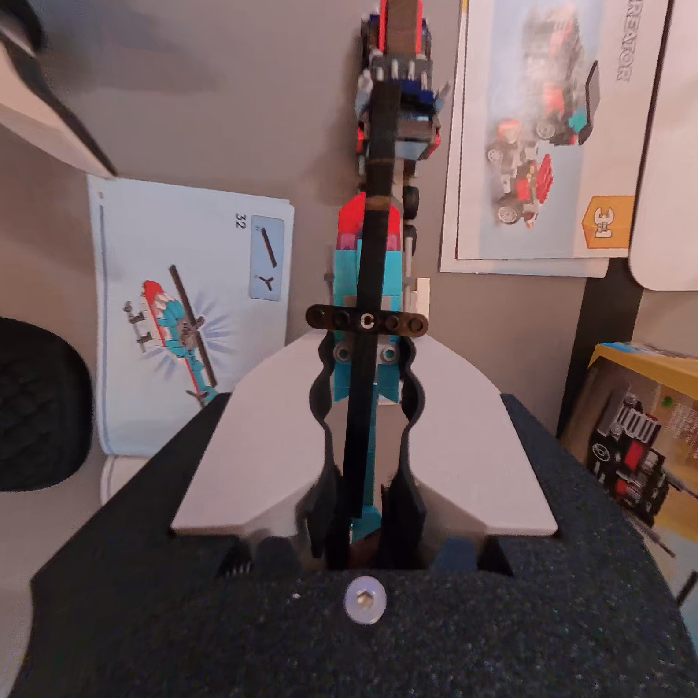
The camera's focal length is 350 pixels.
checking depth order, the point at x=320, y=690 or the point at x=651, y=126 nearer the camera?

point at x=320, y=690

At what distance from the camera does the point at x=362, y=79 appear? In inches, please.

6.7

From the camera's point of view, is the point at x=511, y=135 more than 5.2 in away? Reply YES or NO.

YES

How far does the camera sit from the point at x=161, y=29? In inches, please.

8.7

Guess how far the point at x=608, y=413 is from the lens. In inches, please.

9.5

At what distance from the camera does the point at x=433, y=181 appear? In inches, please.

9.5

